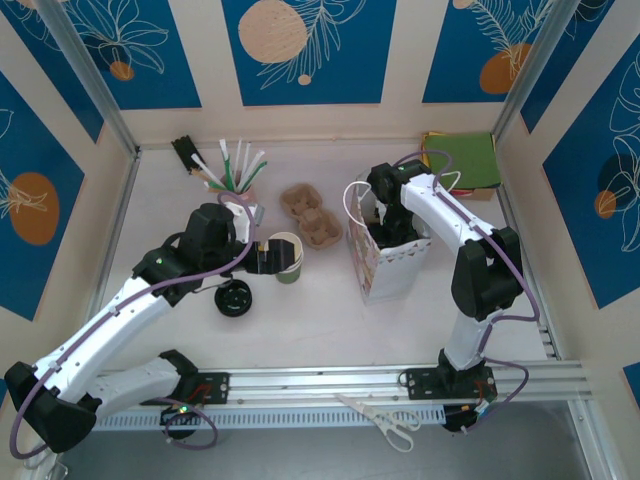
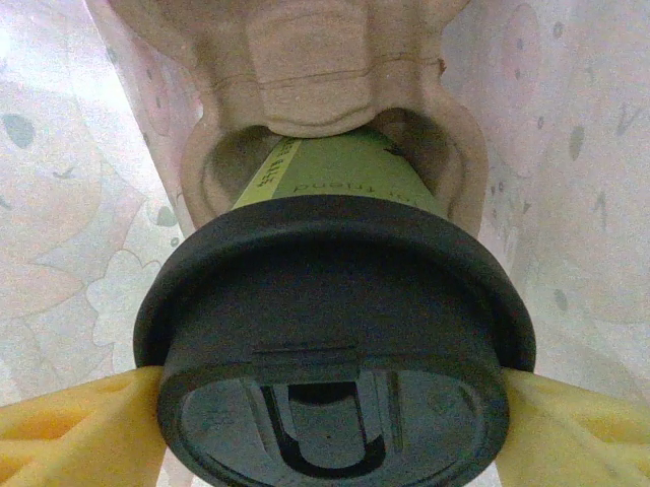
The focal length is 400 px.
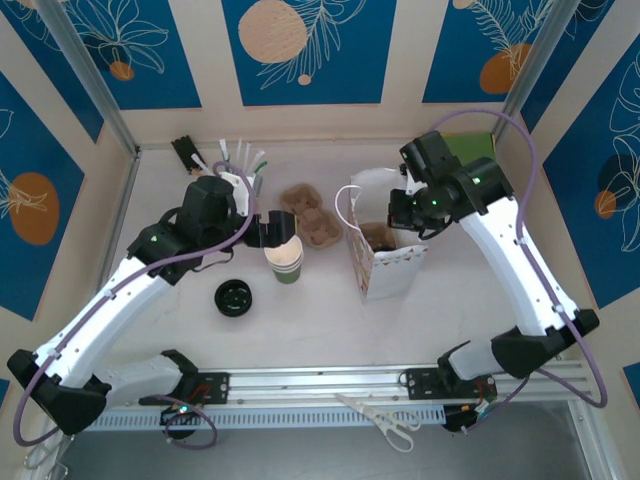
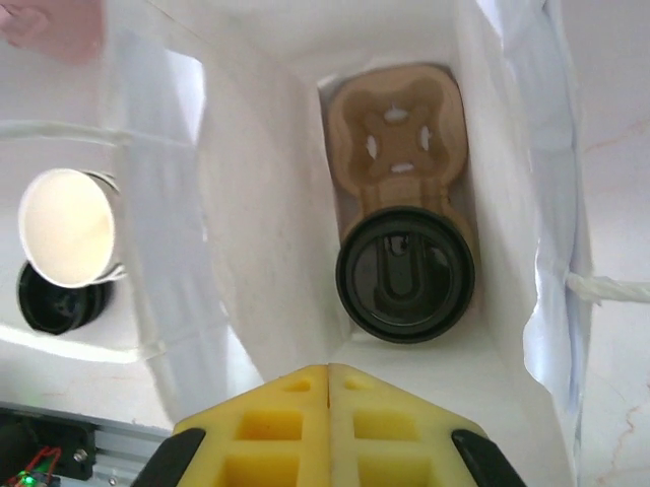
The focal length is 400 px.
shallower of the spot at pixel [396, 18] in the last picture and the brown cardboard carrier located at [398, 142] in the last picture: The spot at pixel [396, 18] in the last picture.
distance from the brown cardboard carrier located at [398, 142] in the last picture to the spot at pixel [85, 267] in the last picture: 27.6 centimetres.
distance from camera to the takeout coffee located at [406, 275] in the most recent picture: 24.7 centimetres.
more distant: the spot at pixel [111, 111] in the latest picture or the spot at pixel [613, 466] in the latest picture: The spot at pixel [613, 466] in the latest picture.
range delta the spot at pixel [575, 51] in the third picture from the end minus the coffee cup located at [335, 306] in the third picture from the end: 7.5 centimetres.
